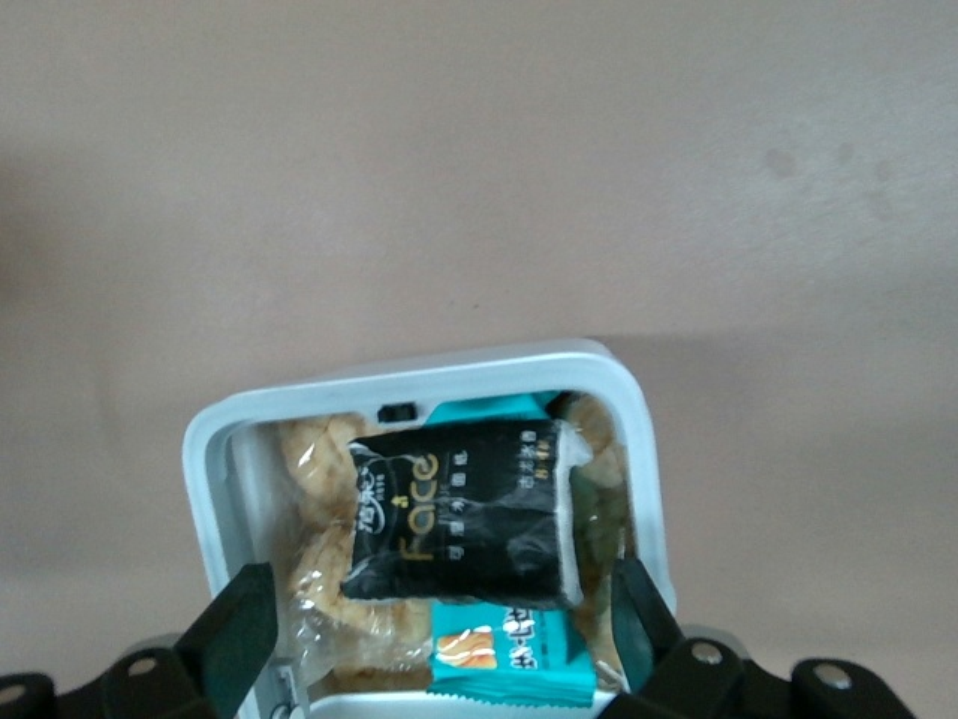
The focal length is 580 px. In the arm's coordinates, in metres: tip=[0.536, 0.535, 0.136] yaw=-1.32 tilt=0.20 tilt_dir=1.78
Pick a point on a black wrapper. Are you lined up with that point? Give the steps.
Black wrapper: pixel (463, 510)
Going straight down, the gripper lands at: (449, 563)
Error right in the image ≈ 0.004 m
Error up in the image ≈ 0.015 m
Image right, in the arm's axes = (cos(yaw), sin(yaw)) = (cos(-1.32), sin(-1.32)) = (0.248, -0.969)
Image up, in the arm's axes = (-sin(yaw), cos(yaw)) = (0.969, 0.248)
Move = error right × image right + error up × image up = 0.004 × (0.248, -0.969) + 0.015 × (0.969, 0.248) = (0.016, 0.000) m
Goal = tip + move = (0.536, 0.535) + (0.016, 0.000) = (0.552, 0.535) m
Length of the move = √(0.016² + 0.000²) = 0.016 m
Lined up (within 0.02 m)? 0.016 < 0.02, so yes
